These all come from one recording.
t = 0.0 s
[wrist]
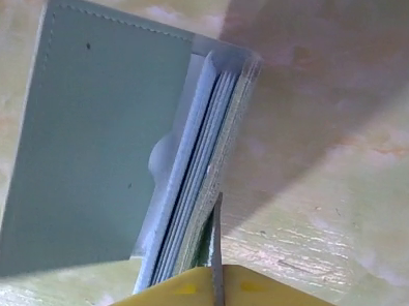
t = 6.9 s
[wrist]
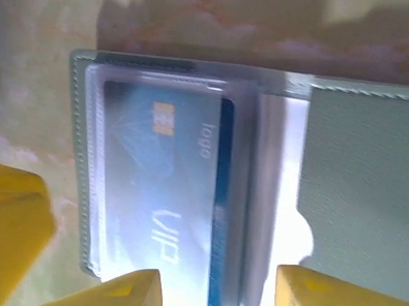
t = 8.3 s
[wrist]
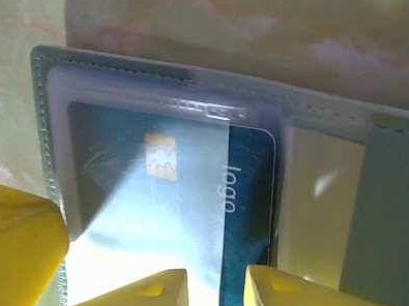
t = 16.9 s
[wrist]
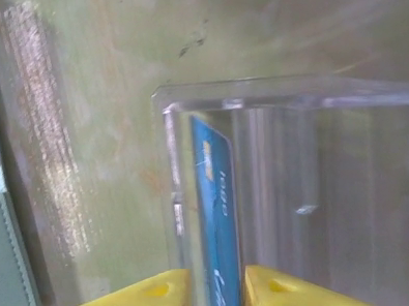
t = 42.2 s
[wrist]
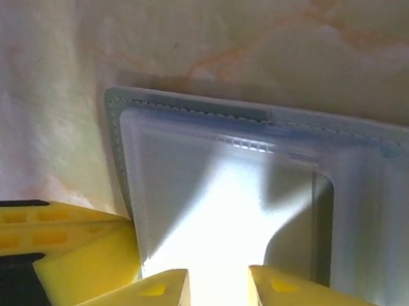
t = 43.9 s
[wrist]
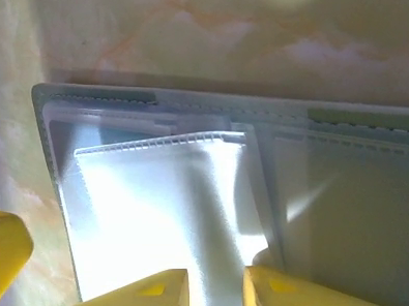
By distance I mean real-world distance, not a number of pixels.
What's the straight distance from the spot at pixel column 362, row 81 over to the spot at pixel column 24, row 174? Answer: 158 millimetres
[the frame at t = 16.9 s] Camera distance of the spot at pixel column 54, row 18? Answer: 148 millimetres
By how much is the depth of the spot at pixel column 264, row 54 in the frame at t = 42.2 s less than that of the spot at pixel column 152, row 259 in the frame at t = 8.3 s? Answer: 27 millimetres
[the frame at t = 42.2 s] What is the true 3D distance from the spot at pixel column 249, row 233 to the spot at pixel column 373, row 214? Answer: 30 millimetres
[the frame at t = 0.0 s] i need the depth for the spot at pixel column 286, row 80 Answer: 163 millimetres
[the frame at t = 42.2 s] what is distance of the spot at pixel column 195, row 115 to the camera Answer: 106 millimetres
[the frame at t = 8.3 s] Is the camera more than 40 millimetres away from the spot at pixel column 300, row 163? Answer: yes
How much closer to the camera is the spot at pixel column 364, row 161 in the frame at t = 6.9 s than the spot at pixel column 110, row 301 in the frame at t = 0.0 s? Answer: 93 millimetres
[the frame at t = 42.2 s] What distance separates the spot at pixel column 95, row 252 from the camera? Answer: 123 millimetres
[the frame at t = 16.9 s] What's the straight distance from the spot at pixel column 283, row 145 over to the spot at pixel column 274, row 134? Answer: 5 millimetres
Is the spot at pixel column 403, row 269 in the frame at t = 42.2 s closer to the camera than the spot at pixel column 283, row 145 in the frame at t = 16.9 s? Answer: yes
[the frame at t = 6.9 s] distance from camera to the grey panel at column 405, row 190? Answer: 109 millimetres
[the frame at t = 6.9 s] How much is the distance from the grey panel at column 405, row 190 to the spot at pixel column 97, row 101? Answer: 110 millimetres
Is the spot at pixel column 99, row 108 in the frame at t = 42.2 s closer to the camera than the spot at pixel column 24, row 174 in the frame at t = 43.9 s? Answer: yes
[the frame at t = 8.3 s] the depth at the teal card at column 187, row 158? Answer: 97 millimetres
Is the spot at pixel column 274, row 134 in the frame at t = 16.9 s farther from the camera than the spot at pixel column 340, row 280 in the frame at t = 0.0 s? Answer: no
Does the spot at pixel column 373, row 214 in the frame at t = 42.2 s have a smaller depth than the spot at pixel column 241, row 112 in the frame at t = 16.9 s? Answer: yes
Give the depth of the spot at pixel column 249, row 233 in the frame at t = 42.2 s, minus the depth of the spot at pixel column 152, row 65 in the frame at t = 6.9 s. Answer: -54 millimetres
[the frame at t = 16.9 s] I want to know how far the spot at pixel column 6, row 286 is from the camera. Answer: 173 millimetres
